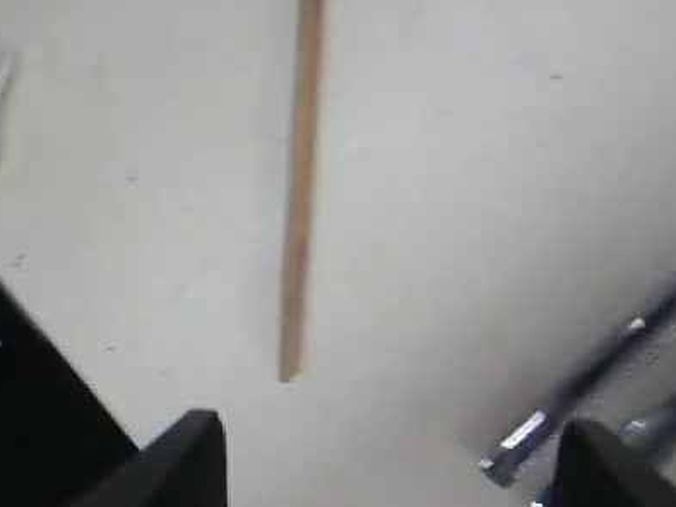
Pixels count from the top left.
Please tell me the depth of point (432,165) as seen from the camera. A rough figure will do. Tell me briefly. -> Around 239 millimeters.
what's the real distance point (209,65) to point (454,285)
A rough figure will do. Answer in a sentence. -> It's about 97 millimeters.
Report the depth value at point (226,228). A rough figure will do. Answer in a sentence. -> I'd say 258 millimeters.
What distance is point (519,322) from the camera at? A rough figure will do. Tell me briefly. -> 237 millimeters, roughly.
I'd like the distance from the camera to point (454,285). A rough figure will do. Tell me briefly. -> Roughly 241 millimeters.
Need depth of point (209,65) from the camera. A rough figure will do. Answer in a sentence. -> It's 254 millimeters away.
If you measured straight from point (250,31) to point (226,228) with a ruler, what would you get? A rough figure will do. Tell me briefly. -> About 58 millimeters, straight-line.
